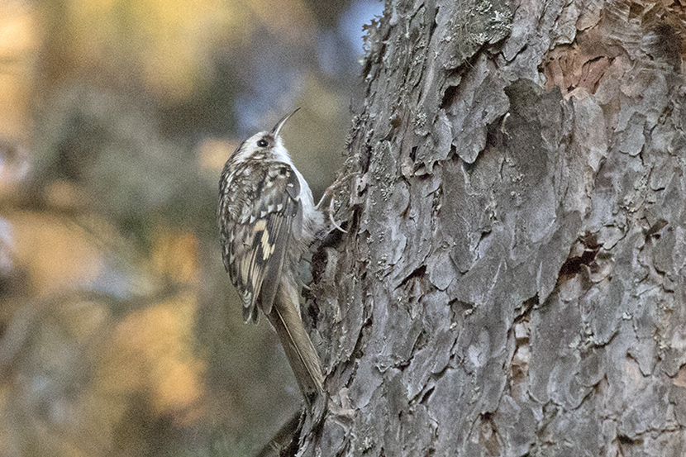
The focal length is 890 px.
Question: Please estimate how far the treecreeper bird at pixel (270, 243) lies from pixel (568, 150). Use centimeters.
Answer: 15.2 cm

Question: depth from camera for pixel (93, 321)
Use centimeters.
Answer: 36.6 cm

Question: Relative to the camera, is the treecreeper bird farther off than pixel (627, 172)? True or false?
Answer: true

